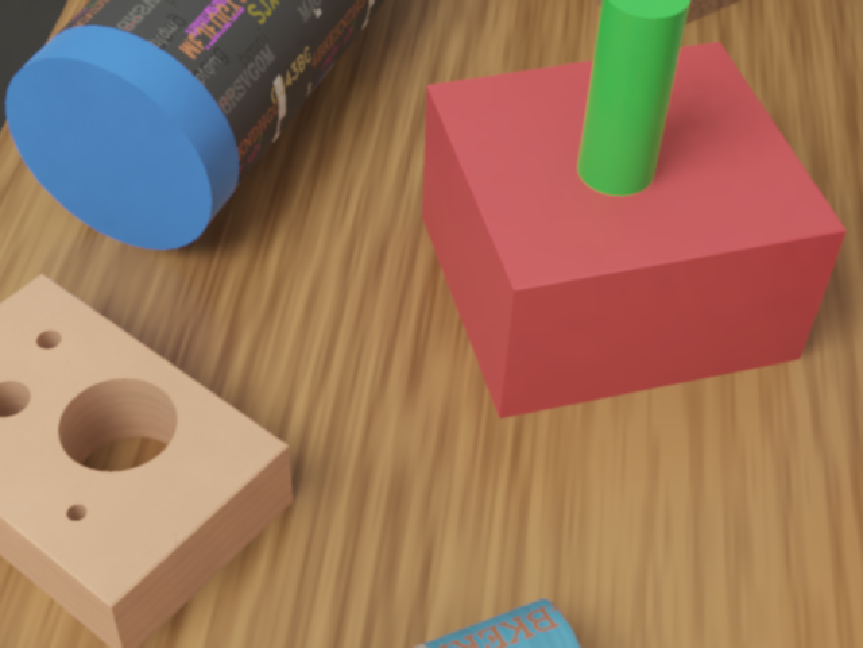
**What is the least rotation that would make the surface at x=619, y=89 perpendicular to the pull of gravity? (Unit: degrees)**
90

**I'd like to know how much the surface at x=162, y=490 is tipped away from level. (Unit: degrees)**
0

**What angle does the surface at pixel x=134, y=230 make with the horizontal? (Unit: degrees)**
90

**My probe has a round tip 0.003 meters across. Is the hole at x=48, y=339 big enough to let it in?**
Yes

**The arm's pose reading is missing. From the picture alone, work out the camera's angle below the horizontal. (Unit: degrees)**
48

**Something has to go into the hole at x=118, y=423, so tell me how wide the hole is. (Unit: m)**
0.028

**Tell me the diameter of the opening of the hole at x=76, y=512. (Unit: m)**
0.005

